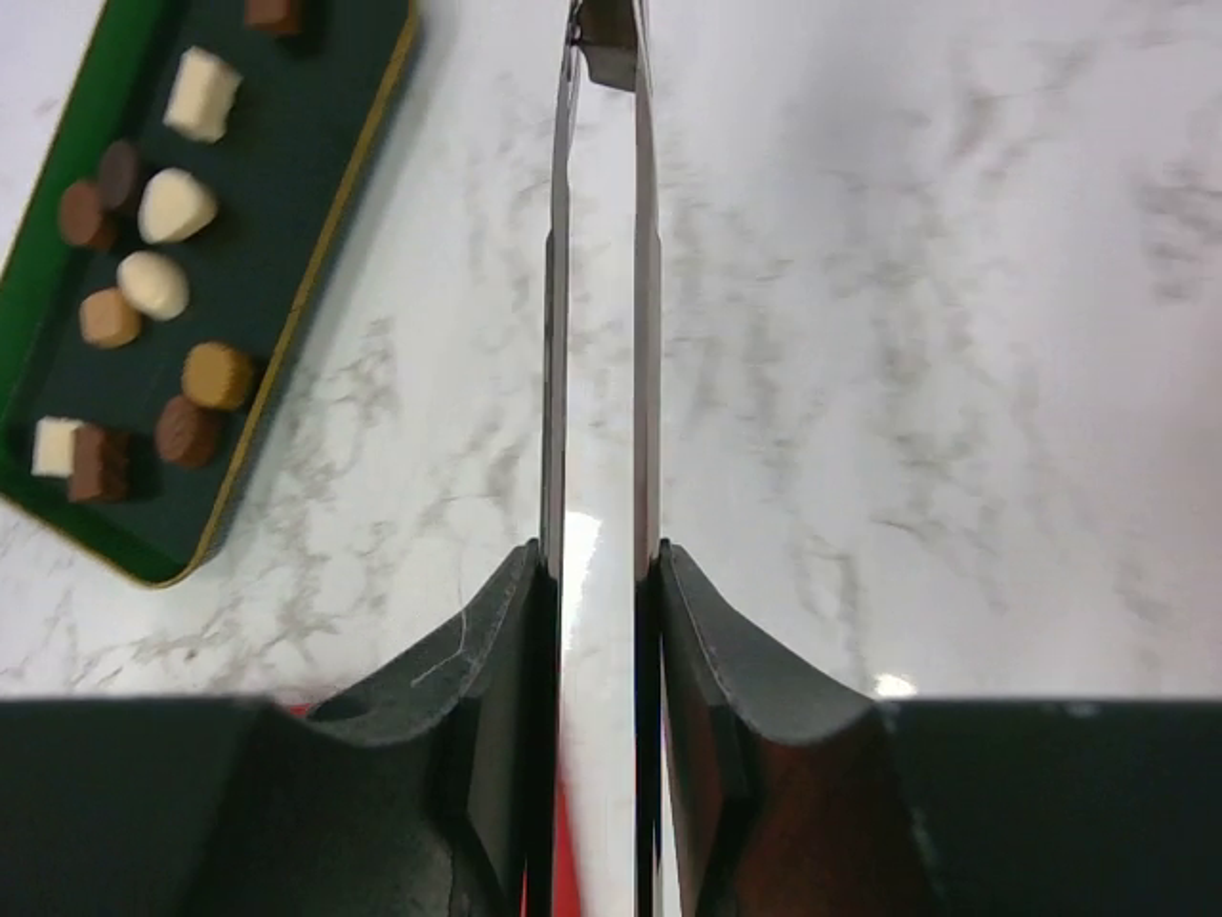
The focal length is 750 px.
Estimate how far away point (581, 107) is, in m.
0.327
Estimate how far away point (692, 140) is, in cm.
31.3
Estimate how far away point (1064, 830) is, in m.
0.030
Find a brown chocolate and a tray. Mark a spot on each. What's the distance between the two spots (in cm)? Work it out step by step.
Brown chocolate: pixel (188, 430), depth ≈ 35.1 cm
Tray: pixel (316, 94), depth ≈ 36.4 cm
Gap across the image ≈ 17.5 cm
Depth gap = 36.4 − 35.1 = 1.3 cm
Distance = √(gap across the image² + depth gap²) = √(17.5² + 1.3²) = 17.5 cm
